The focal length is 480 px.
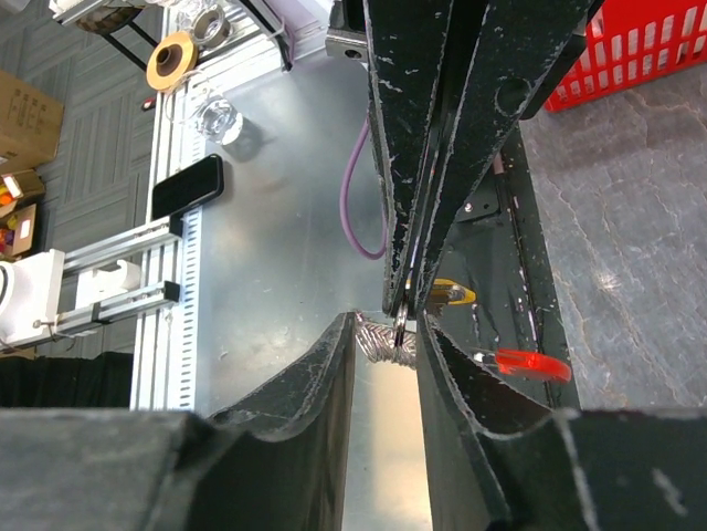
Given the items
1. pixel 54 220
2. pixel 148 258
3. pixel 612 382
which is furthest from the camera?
pixel 54 220

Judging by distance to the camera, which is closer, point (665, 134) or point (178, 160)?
point (665, 134)

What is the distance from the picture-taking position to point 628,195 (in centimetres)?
47.8

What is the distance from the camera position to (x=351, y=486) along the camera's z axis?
53.6cm

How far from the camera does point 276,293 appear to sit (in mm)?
660

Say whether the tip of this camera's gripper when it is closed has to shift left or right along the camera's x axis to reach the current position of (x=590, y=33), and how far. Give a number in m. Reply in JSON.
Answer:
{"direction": "right", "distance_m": 0.205}

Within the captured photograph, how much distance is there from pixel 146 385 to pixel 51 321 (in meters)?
0.231

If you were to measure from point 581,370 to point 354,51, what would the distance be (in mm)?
409

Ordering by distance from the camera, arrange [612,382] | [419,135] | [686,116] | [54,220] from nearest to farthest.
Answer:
1. [419,135]
2. [612,382]
3. [686,116]
4. [54,220]

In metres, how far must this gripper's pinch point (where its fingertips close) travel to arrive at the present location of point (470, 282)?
0.402

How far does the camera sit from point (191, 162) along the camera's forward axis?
0.826 meters

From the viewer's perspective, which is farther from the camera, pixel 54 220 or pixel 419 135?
pixel 54 220

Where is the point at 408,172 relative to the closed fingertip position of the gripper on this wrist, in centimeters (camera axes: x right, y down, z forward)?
(0.5, -4.3, -2.3)

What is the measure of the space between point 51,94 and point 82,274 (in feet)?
8.603

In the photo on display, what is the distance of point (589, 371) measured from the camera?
452 millimetres

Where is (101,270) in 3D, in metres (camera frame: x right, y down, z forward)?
(-0.434, 0.009, 0.856)

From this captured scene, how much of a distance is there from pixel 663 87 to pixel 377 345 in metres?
0.512

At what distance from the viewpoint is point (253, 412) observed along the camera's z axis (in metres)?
0.078

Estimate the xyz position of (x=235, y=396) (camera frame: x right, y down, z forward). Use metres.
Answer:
(-0.155, 0.174, 0.646)

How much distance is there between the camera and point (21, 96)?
8.610 ft

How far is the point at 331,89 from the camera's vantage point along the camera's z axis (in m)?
0.720

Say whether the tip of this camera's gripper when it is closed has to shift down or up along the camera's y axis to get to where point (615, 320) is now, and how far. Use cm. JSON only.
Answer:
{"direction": "down", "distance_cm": 3.6}

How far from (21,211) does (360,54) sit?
2920mm

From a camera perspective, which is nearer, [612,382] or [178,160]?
[612,382]

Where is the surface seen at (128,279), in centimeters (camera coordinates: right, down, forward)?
(-36.1, 2.2, 79.7)

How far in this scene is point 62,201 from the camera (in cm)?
252.8
